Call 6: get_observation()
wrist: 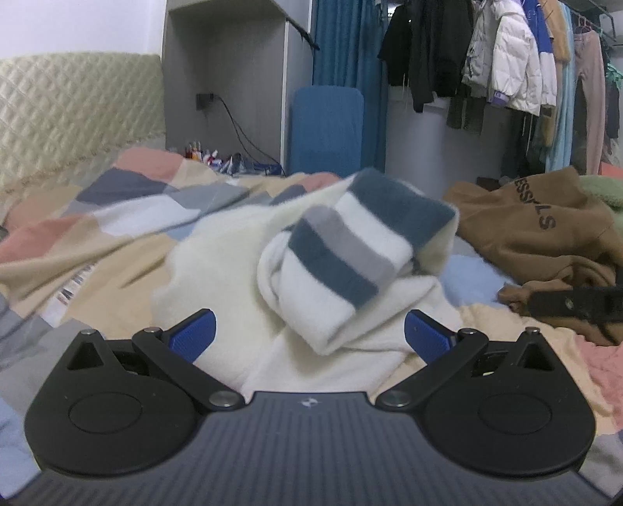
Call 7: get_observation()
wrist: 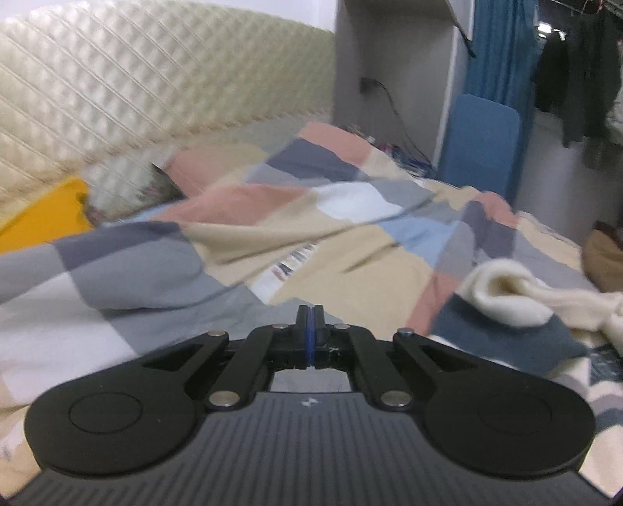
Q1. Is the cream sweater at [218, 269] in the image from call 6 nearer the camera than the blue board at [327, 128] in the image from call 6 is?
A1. yes

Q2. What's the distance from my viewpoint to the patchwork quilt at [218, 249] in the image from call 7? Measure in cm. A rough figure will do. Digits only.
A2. 36

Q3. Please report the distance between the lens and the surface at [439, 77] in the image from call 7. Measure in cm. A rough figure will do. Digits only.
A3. 114

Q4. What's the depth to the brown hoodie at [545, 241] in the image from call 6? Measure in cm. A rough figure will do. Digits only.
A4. 40

